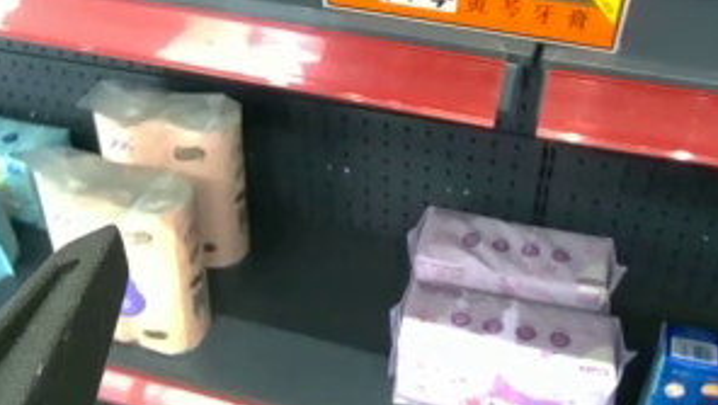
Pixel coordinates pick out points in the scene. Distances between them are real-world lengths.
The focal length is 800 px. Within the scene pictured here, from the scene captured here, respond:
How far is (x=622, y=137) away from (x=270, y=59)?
209 millimetres

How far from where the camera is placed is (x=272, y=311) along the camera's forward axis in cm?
80.2

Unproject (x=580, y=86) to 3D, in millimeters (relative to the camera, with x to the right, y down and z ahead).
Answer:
(123, -64, 446)

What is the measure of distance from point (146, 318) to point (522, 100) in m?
0.422

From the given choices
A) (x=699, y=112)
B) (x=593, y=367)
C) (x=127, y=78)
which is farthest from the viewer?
(x=127, y=78)

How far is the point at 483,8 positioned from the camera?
0.470 m

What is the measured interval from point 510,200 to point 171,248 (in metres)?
0.352

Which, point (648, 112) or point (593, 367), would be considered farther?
point (593, 367)

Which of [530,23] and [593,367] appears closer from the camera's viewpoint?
[530,23]

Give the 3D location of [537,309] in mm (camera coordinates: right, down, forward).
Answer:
(158, 96, 697)

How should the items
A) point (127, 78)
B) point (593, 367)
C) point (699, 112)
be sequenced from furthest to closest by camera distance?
point (127, 78)
point (593, 367)
point (699, 112)

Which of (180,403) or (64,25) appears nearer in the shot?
(64,25)

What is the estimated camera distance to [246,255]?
870 millimetres

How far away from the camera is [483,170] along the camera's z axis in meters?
0.817

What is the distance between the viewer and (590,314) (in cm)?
70.0

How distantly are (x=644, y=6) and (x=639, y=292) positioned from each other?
415 mm

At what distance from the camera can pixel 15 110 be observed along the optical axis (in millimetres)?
957

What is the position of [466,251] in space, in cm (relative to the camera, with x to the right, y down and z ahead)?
(10.2, 4.7, 74.9)

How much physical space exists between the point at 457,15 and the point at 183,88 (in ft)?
1.480

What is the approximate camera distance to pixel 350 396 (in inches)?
28.16

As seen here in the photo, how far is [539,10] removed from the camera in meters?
0.461

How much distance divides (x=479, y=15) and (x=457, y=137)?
0.340 metres

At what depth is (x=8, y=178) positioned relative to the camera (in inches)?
32.65
